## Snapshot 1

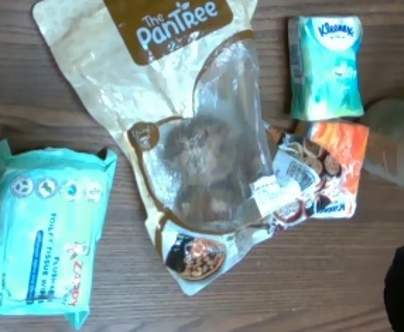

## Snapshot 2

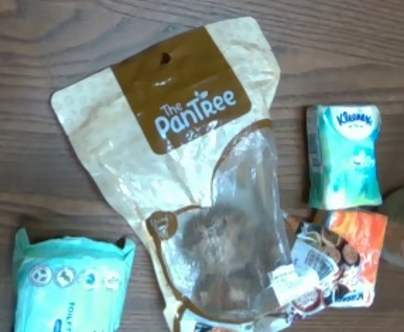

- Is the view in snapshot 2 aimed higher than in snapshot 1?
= yes
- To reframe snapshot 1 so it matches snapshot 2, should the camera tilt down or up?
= up
